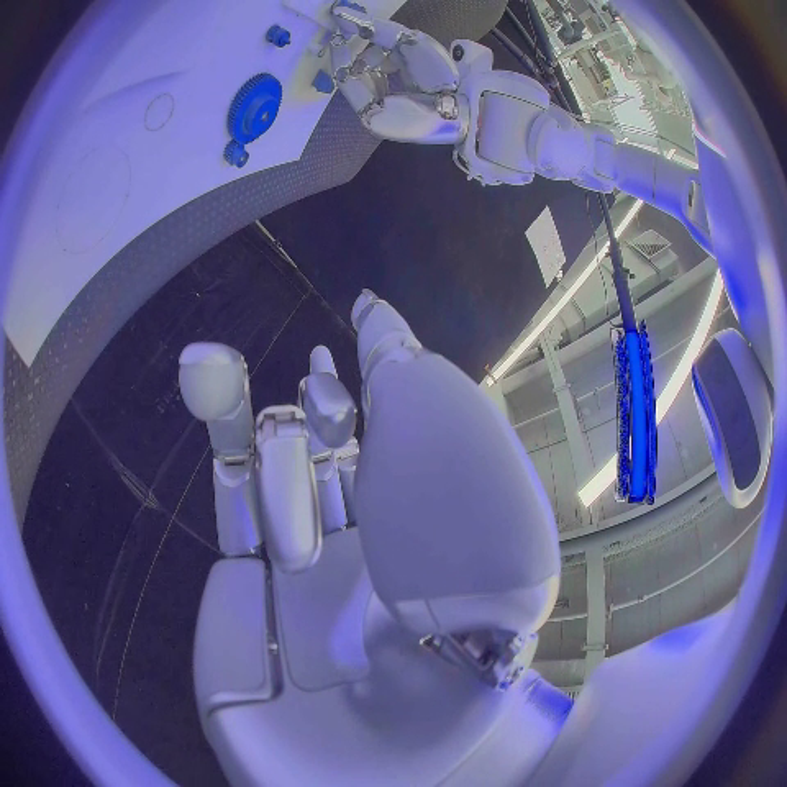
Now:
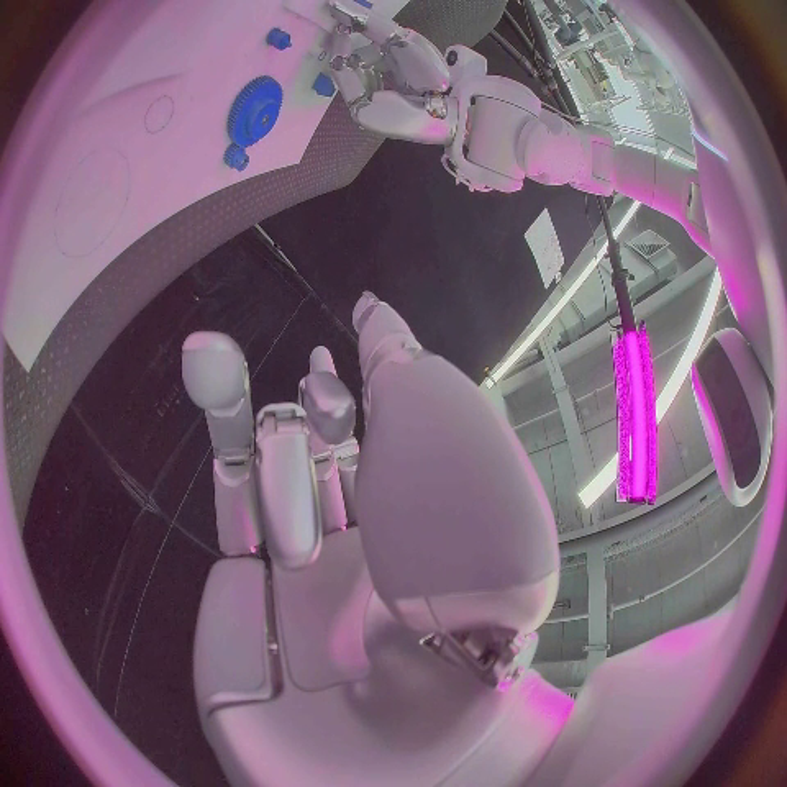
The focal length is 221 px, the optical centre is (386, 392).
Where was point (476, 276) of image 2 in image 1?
[476, 274]
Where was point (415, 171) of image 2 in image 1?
[416, 168]
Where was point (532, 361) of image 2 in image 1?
[532, 360]
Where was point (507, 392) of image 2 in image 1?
[507, 390]
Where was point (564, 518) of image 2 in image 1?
[564, 518]
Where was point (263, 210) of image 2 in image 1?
[263, 207]
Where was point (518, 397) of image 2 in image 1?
[519, 396]
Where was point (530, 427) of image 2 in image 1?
[530, 425]
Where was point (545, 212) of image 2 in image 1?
[546, 210]
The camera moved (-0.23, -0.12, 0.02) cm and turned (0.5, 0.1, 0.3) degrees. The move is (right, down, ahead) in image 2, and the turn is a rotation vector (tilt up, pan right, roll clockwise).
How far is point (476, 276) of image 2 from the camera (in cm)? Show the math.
In image 1: (476, 274)
Lens distortion: too large to triangulate
Estimated depth: about 98.3 cm
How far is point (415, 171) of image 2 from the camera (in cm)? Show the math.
In image 1: (416, 168)
Lens distortion: small
With the camera's turn undone = (416, 168) rotated by (-0.5, -0.1, -0.3) degrees = (414, 172)
Disparity in x = 414 - 415 = -1 px, too small to triangulate
Estimated depth: about 75.4 cm
